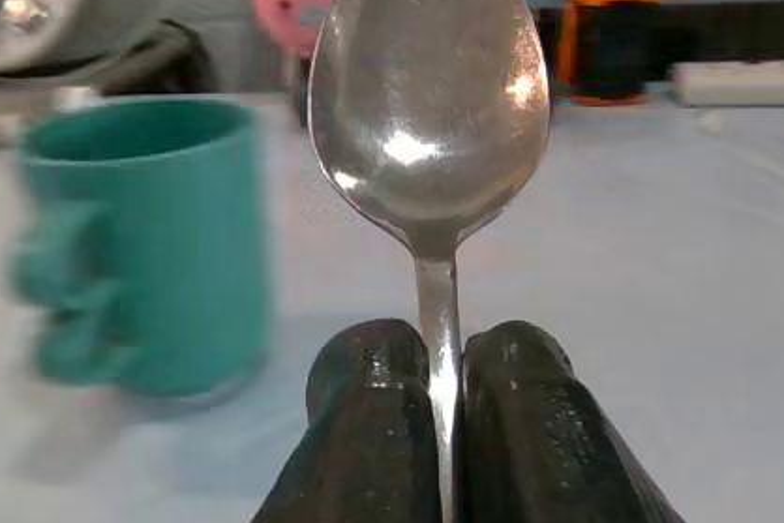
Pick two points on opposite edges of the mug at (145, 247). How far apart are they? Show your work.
True size ≈ 8.1 cm
Edge pixels: (15, 247), (265, 247)
Apparent size = 265 - 15 = 250 px
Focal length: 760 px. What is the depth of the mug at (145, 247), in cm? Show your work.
Distance from the camera = focal length * true size / apparent size = 760 * 8.1 / 250 = 24.6 cm
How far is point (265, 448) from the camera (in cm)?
25.2
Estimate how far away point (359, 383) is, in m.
0.080
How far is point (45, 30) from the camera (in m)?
0.803
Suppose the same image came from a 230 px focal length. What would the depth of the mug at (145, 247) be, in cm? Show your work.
Distance from the camera = focal length * true size / apparent size = 230 * 8.1 / 250 = 7.5 cm
